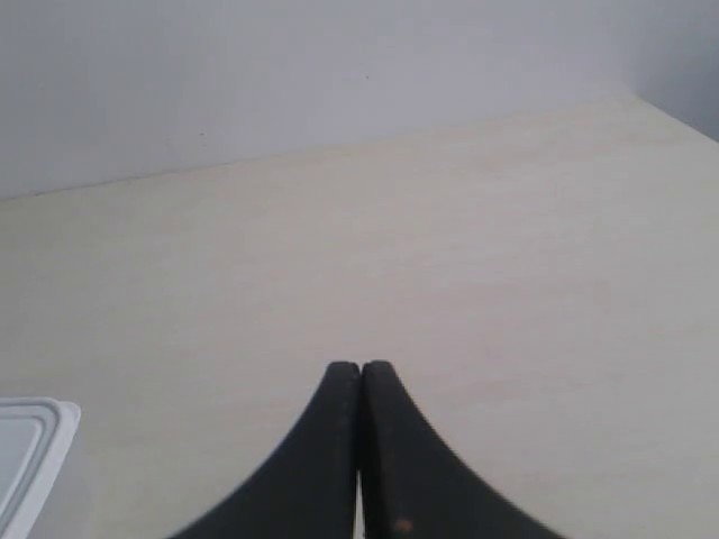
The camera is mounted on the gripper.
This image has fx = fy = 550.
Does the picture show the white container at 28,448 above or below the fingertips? Below.
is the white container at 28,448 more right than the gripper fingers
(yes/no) No.
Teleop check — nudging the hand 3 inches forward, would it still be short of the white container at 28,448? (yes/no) Yes.
